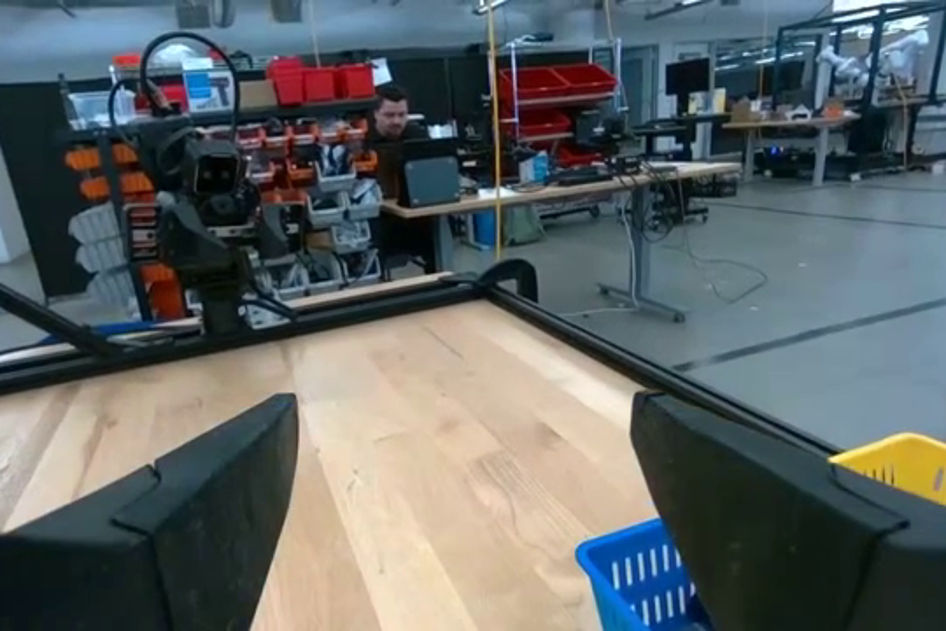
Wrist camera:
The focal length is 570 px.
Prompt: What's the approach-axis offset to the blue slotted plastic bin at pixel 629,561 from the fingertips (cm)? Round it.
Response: 11

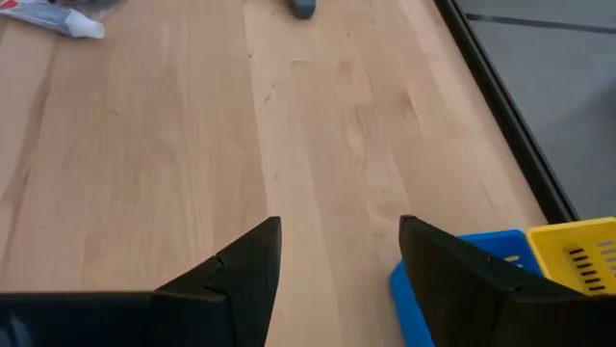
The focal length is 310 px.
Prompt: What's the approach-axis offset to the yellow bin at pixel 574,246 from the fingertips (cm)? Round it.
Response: 16

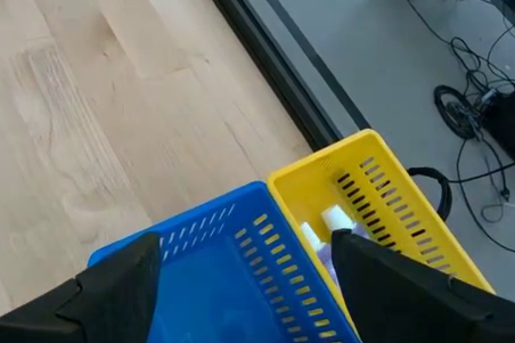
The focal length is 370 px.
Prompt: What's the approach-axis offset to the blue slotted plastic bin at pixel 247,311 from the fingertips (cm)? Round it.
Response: 10

